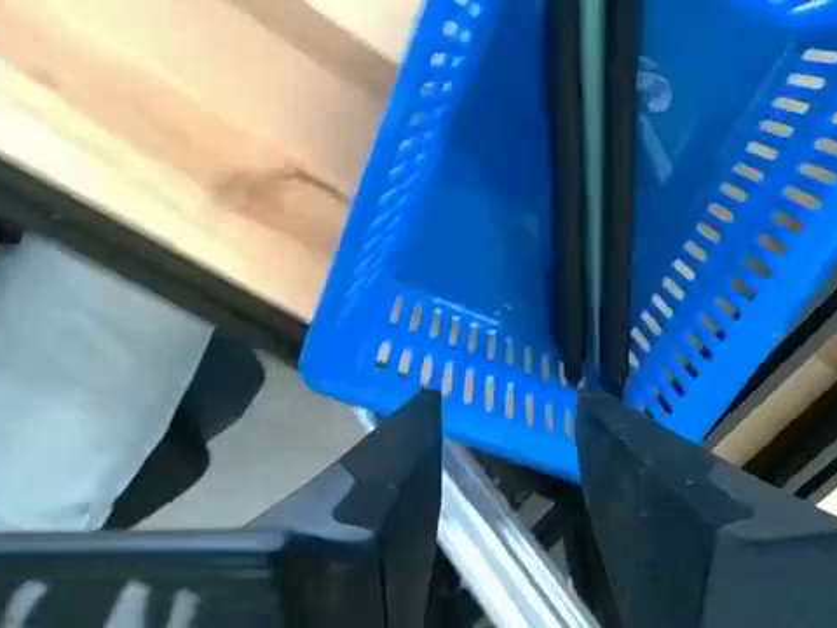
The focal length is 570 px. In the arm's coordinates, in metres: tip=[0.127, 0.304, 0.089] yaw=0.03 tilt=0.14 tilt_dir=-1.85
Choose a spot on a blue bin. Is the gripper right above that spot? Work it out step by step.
Blue bin: pixel (802, 93)
Where the gripper would land: (506, 233)
Gap right in the picture ≈ 0.082 m
Gap up in the picture ≈ 0.048 m
Picture right, in the arm's axes = (cos(yaw), sin(yaw)) = (cos(0.03), sin(0.03)) = (1.000, 0.030)
Picture up, in the arm's axes = (-sin(yaw), cos(yaw)) = (-0.030, 1.000)
Move = gap right × picture right + gap up × picture up = 0.082 × (1.000, 0.030) + 0.048 × (-0.030, 1.000) = (0.081, 0.050) m
Goal = tip + move = (0.127, 0.304) + (0.081, 0.050) = (0.208, 0.354) m
Length of the move = √(0.081² + 0.050²) = 0.095 m
Lined up (within 0.02 m)? 0.095 ≥ 0.02, so no
